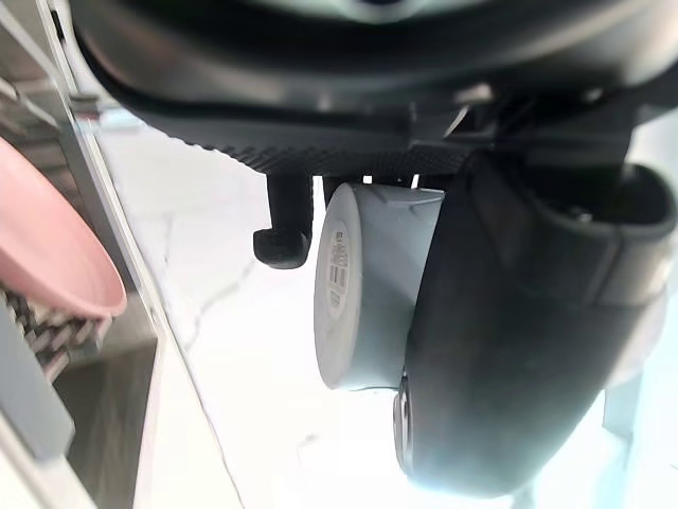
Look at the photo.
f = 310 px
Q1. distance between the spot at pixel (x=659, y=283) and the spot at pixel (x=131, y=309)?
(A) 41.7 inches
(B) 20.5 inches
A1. (B)

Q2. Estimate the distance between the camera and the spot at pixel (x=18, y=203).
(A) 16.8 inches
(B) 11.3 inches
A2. (B)

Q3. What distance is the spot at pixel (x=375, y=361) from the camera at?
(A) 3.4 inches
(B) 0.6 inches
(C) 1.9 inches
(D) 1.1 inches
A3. (A)

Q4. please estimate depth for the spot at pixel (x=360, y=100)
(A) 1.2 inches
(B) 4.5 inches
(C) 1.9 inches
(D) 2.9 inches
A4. (C)

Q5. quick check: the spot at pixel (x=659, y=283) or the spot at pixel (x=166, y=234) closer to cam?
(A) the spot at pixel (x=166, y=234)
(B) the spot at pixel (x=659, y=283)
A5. (B)

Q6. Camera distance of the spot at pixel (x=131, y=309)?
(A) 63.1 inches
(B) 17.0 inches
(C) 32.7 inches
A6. (B)

